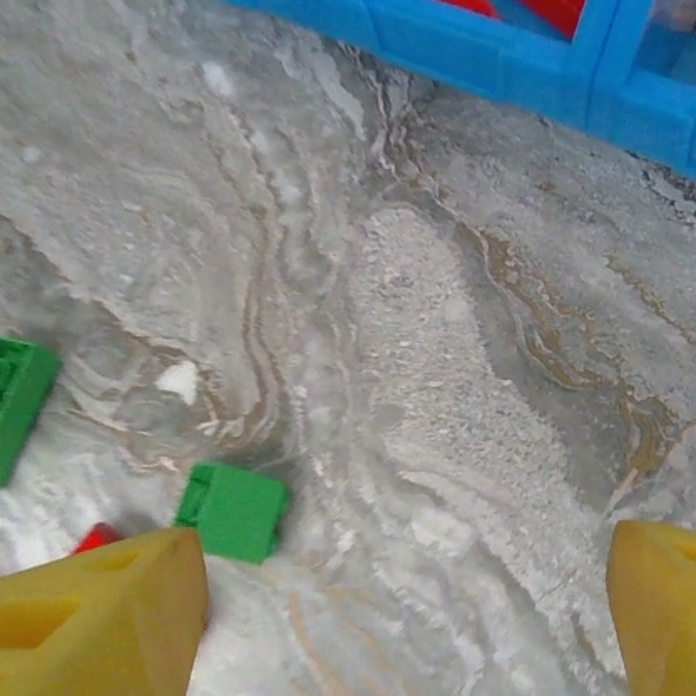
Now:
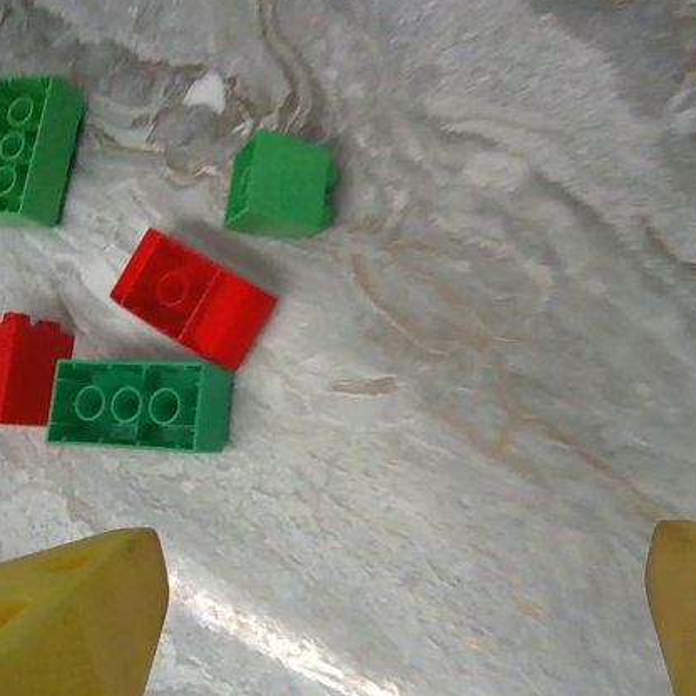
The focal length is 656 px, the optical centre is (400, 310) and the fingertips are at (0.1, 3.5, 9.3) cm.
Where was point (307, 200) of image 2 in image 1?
[256, 532]
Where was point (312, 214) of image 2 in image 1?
[257, 546]
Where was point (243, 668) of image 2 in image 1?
out of view
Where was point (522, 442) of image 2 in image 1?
out of view
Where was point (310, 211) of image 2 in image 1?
[256, 542]
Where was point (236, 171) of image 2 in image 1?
[193, 477]
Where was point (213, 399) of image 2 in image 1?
out of view
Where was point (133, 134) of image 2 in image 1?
[99, 406]
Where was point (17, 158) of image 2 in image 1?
out of view
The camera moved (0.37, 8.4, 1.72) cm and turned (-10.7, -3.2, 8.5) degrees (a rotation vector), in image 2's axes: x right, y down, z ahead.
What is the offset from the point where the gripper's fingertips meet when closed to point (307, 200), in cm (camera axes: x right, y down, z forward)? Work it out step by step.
Match in image 1: (256, 532)
Lens distortion: small
With the camera's turn undone = (256, 532) rotated by (10.7, 3.2, -8.5) degrees = (323, 416)
Disparity in y = 416 − 200 = 216 px
Pixels from centre = 416 − 310 = 106 px
Depth = (focal length × move down − pixels from centre × move ahead) ÷ disparity = (656 × 8.4 − 106 × 1.72) ÷ 216 = (5510.4 − 182.32) ÷ 216 = 5328.08 ÷ 216 = 24.7 cm
Right of the camera = (x − centre x) × depth ÷ focal length = (307 − 400) × 24.7 ÷ 656 = -3.5 cm
Down from the camera = (y − centre y) × depth ÷ focal length = (200 − 310) × 24.7 ÷ 656 = -4.1 cm
Offset = (right, down, depth) − fingertips = (-3.5, -4.1, 24.7) − (0.1, 3.5, 9.3) = (-3.6, -7.6, 15.4) cm
Would the fingertips close on that exact spot? no
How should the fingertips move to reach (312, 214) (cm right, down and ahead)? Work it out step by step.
Match in image 1: (257, 546)
Lens distortion: small
With the camera's turn undone = (257, 546) rotated by (10.7, 3.2, -8.5) degrees = (326, 428)
Disparity in y = 428 − 214 = 214 px
Pixels from centre = 428 − 310 = 118 px
Depth = (focal length × move down − pixels from centre × move ahead) ÷ disparity = (656 × 8.4 − 118 × 1.72) ÷ 214 = (5510.4 − 202.96) ÷ 214 = 5307.44 ÷ 214 = 24.8 cm
Right of the camera = (x − centre x) × depth ÷ focal length = (312 − 400) × 24.8 ÷ 656 = -3.3 cm
Down from the camera = (y − centre y) × depth ÷ focal length = (214 − 310) × 24.8 ÷ 656 = -3.6 cm
Offset = (right, down, depth) − fingertips = (-3.3, -3.6, 24.8) − (0.1, 3.5, 9.3) = (-3.4, -7.1, 15.5) cm
Would the fingertips close on that exact spot? no
